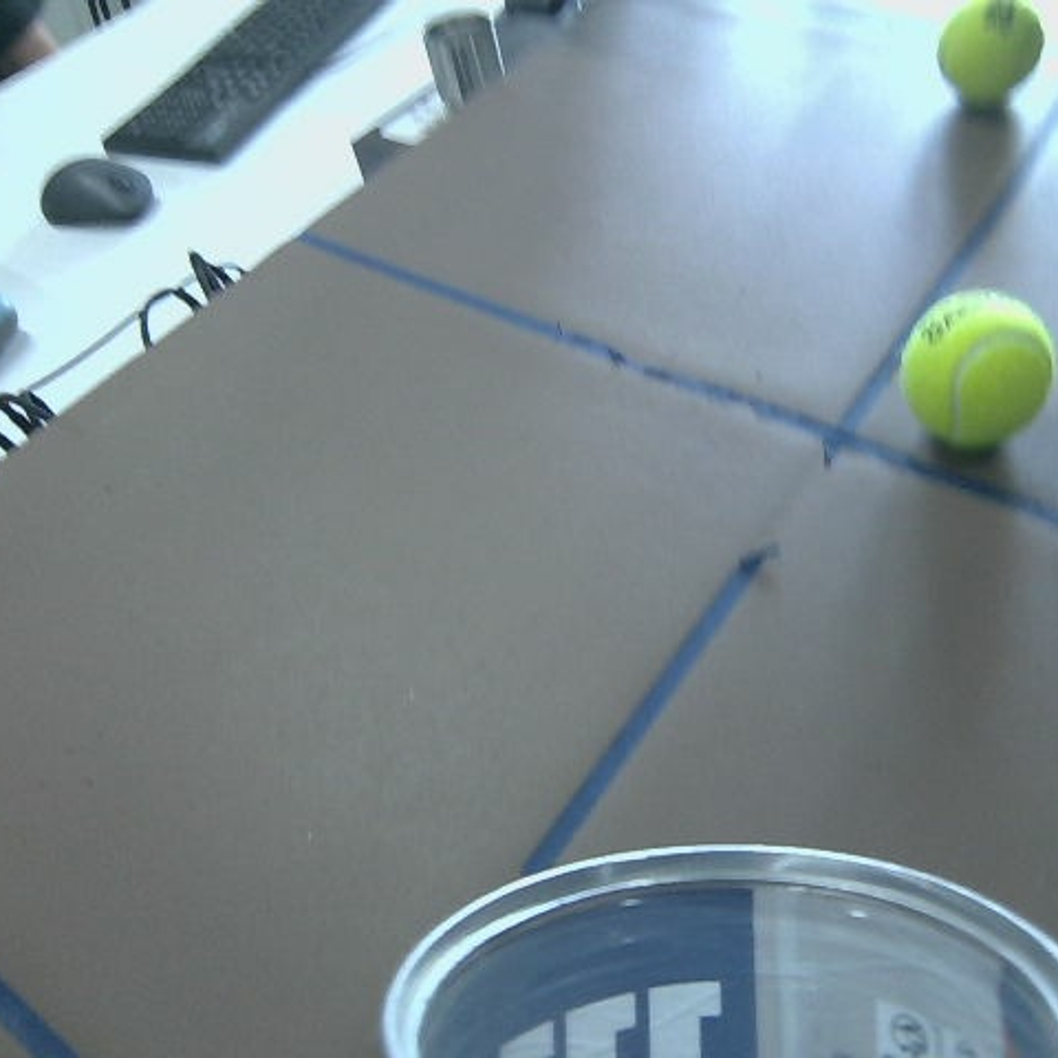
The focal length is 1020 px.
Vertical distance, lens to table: 36.9 cm
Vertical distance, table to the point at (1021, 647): 0.0 cm
